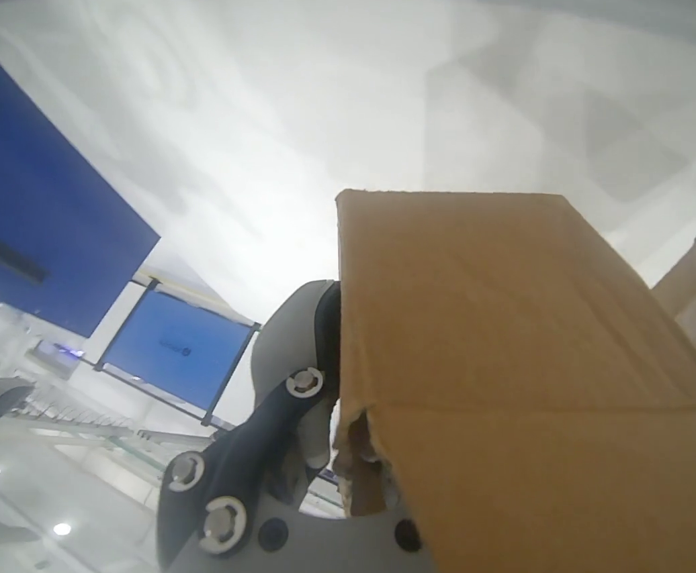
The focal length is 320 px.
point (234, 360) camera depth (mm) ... 3258
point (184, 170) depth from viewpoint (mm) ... 291
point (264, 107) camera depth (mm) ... 197
